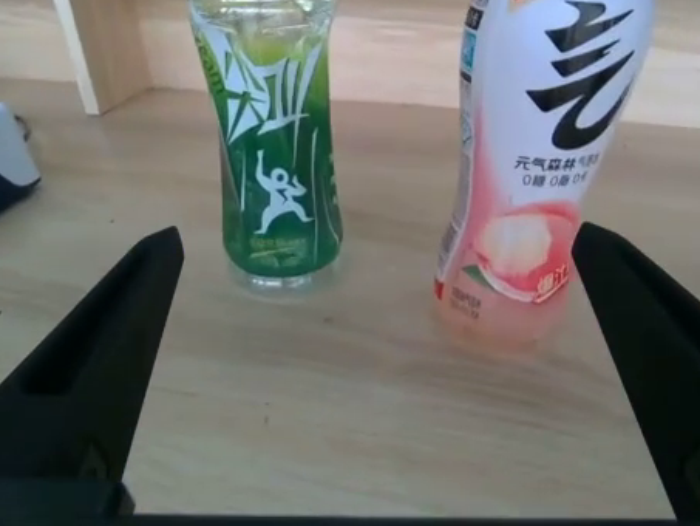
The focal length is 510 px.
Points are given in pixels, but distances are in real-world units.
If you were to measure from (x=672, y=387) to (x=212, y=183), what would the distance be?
381mm

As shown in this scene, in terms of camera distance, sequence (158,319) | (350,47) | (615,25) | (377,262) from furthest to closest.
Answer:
(350,47) > (377,262) > (615,25) > (158,319)

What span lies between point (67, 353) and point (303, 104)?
0.18m

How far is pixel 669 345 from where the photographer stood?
0.281 feet

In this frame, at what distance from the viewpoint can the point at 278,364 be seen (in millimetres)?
254

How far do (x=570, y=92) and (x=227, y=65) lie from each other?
140mm

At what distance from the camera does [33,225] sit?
0.37 metres

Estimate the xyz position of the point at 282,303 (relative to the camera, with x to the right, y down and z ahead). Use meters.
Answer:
(-0.039, 0.024, 0.292)

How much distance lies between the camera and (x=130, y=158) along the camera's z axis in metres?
0.46

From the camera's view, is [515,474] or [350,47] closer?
[515,474]

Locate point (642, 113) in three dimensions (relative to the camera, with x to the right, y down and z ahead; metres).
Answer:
(0.299, -0.153, 0.518)

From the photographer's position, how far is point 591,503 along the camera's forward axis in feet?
0.64

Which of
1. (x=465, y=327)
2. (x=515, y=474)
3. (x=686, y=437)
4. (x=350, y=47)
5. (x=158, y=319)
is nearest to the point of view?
(x=686, y=437)

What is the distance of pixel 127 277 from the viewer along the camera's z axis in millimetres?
101

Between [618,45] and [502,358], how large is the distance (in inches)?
5.94

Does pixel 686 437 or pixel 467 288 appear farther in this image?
pixel 467 288

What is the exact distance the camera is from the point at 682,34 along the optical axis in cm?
46.6

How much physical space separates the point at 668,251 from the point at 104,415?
0.36m

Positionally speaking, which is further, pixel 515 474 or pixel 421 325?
pixel 421 325

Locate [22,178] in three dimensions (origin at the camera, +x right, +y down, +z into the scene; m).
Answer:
(-0.258, -0.066, 0.393)

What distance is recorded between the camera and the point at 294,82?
8.92 inches

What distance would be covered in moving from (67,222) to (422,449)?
0.31 m

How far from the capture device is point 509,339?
252 mm
